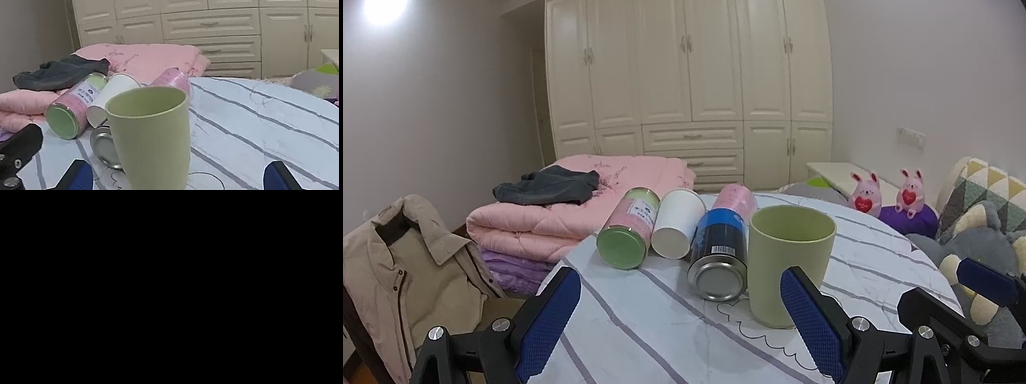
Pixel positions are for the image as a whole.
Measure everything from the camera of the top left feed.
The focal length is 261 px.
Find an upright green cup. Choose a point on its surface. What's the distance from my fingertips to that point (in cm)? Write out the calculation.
Where the fingertips would meet: at (179, 168), depth ≈ 12.9 cm
Upright green cup: at (149, 142), depth ≈ 21.9 cm
Ahead = object depth - fingertip depth = 21.9 - 12.9 = 9.0 cm
Right of the fingertips ≈ -2.4 cm
Down from the fingertips ≈ 0.2 cm
Straight-line distance = √(ahead² + right² + down²) = √(9.0² + (-2.4)² + 0.2²) = 9.3 cm
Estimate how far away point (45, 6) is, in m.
3.140
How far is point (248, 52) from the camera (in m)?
2.033
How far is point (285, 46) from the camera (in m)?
1.947
